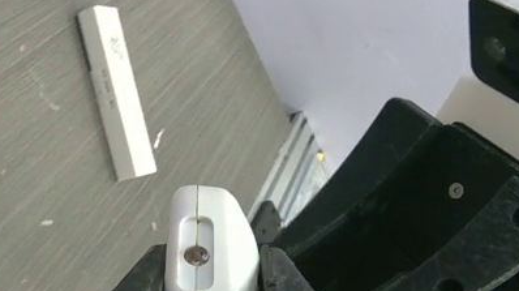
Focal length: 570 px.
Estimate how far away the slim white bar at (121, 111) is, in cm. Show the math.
Actual span ≈ 15.0 cm
Opposite edges: (95, 6), (138, 176)
Apparent span = √((138 − 95)² + (176 − 6)²) = 175 px
Distance = focal length × actual span ÷ apparent span = 570 × 15.0 ÷ 175 = 48.9 cm
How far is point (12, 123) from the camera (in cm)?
41.8
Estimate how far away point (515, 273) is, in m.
0.181
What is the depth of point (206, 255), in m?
0.118
